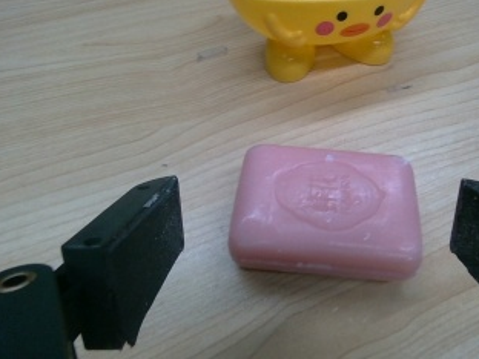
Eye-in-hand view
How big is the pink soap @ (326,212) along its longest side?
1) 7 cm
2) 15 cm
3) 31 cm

1) 7 cm

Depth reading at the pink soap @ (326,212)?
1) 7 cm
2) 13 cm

2) 13 cm

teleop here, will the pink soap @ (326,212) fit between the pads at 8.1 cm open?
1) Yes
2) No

1) Yes

